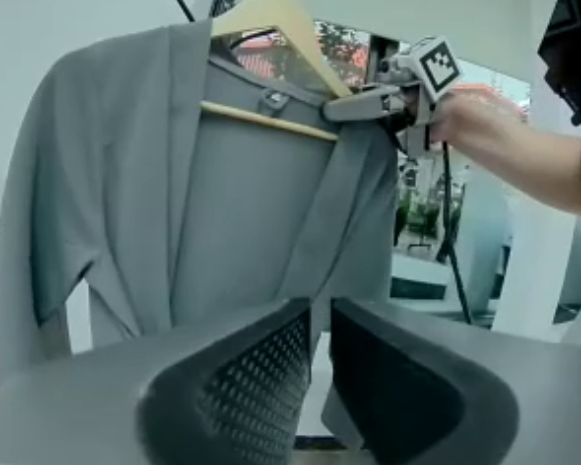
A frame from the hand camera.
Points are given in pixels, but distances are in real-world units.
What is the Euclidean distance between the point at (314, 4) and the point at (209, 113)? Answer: 1007 mm
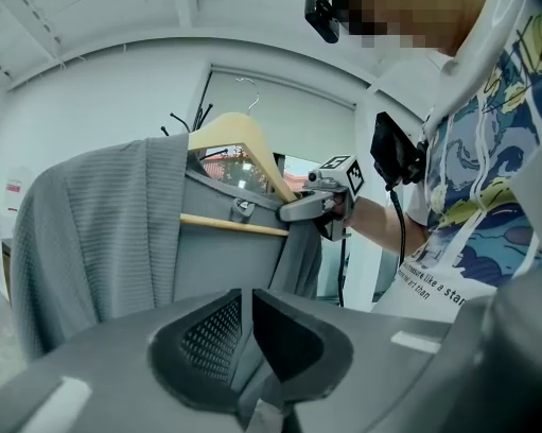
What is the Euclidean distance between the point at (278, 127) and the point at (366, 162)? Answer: 858 mm
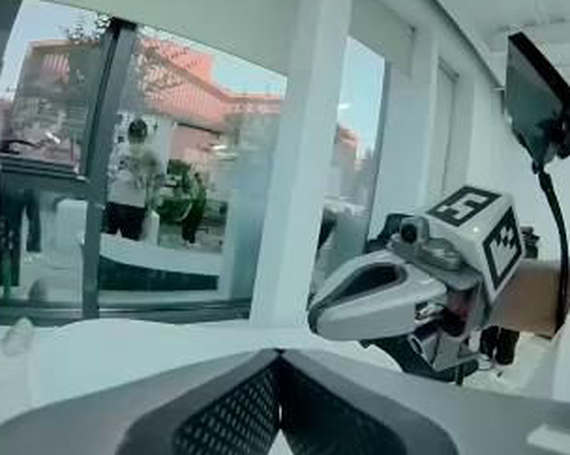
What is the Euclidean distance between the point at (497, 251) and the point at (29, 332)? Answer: 1333 mm
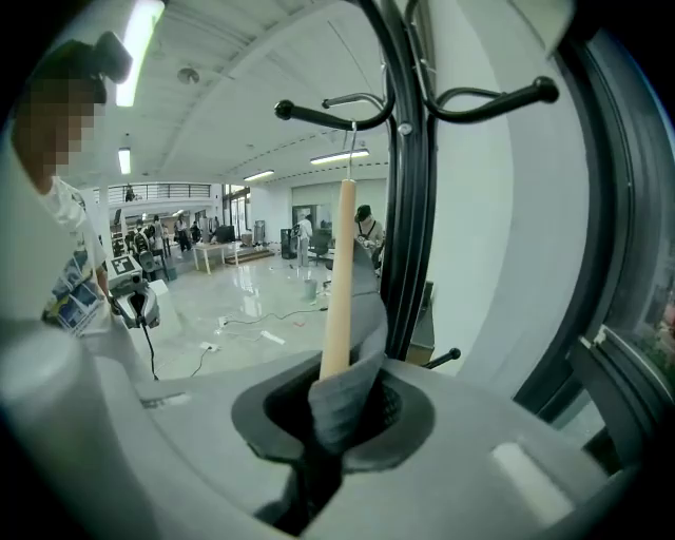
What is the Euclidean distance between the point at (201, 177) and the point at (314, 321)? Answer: 5147 mm
